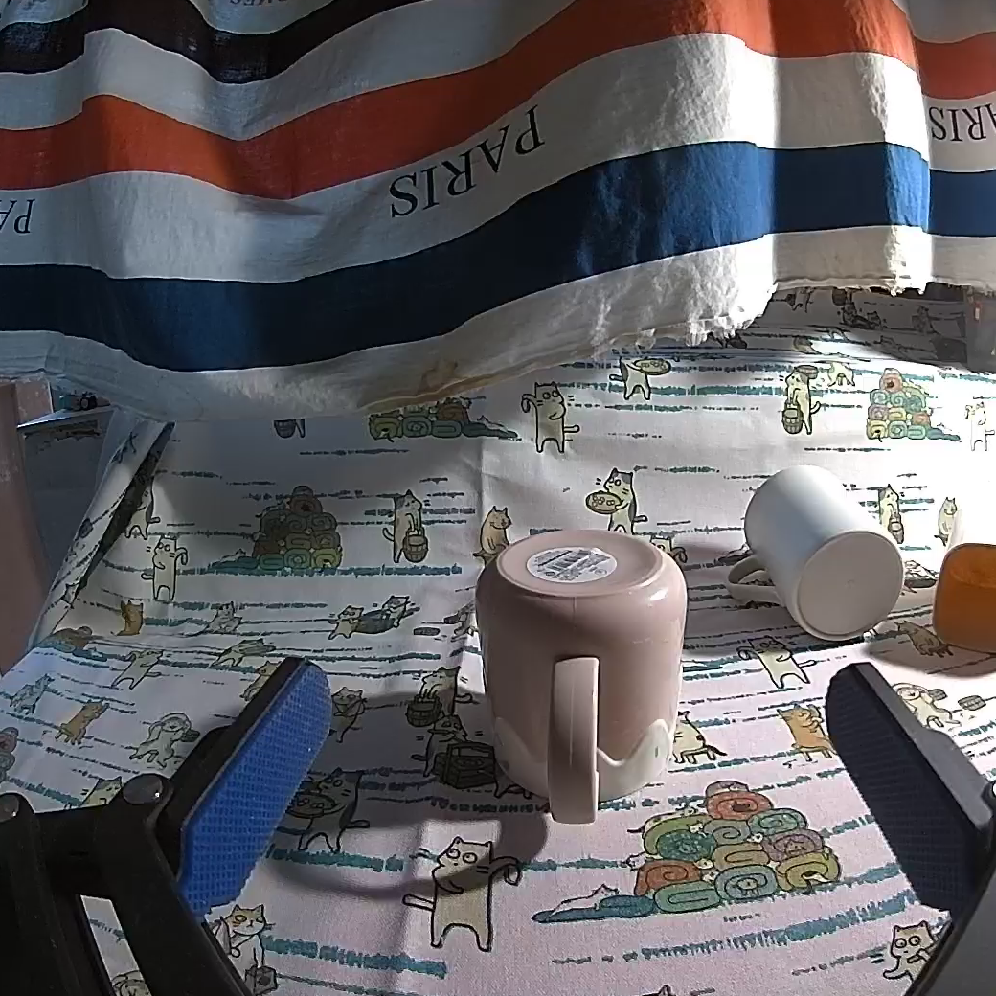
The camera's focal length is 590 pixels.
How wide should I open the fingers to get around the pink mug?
75 millimetres

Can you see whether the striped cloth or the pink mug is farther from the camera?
the striped cloth

